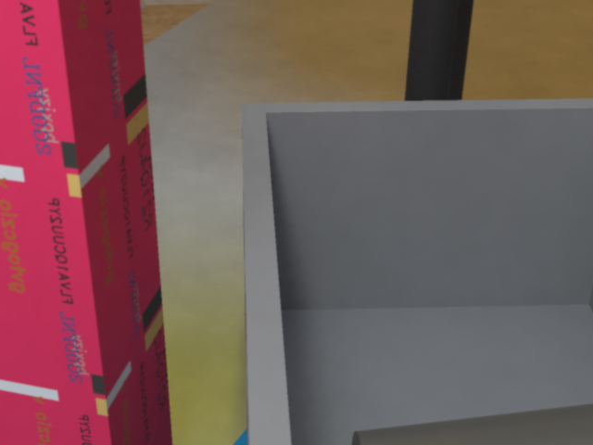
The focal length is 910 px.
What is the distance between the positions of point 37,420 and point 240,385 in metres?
0.15

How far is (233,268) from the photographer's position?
0.54 metres

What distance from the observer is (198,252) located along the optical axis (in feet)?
1.80

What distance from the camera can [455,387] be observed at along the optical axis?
444 millimetres

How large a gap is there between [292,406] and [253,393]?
0.557 ft

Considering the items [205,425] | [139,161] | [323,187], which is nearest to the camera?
[139,161]

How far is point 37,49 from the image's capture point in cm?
23.5

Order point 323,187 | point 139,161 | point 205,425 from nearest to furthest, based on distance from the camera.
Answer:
point 139,161 → point 205,425 → point 323,187

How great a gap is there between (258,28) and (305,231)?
0.47 meters

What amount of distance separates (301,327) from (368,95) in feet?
1.06

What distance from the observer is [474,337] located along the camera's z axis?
18.80 inches

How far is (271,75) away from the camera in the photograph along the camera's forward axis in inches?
31.20

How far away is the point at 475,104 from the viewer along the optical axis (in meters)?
0.45

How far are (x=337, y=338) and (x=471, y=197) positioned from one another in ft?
0.33

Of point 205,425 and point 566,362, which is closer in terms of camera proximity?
point 205,425

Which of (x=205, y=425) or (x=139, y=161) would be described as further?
(x=205, y=425)

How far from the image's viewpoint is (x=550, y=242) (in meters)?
0.48

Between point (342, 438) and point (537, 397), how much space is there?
0.10 metres

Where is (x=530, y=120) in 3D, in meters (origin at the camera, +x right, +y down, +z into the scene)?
(0.113, -0.050, 0.444)

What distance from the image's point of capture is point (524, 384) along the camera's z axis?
0.45 metres

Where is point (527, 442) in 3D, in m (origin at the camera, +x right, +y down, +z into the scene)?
(0.082, 0.078, 0.326)

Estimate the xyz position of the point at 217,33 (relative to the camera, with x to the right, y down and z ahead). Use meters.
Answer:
(-0.077, -0.183, 0.882)
